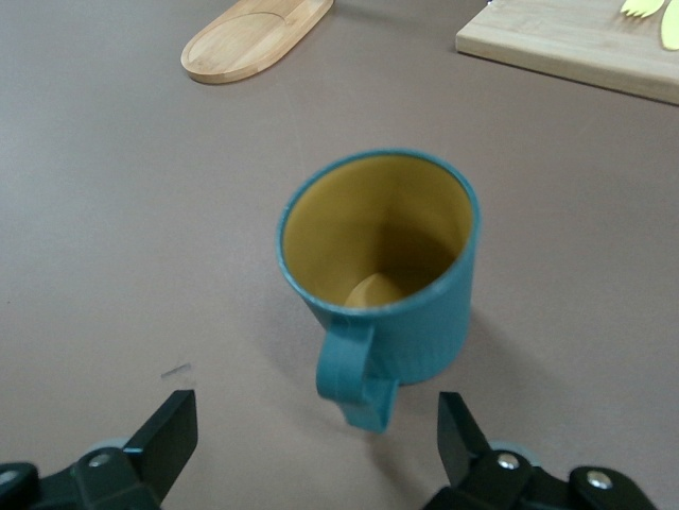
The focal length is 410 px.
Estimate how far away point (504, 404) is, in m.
0.21
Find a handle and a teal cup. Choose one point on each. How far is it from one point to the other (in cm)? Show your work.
Handle: pixel (364, 397), depth ≈ 15.3 cm
Teal cup: pixel (376, 244), depth ≈ 22.8 cm
Difference across the image ≈ 6.0 cm
Depth difference = 22.8 - 15.3 = 7.5 cm
Total distance = √(difference across the image² + depth difference²) = √(6.0² + 7.5²) = 9.6 cm
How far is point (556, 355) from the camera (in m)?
0.21
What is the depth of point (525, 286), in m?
0.24
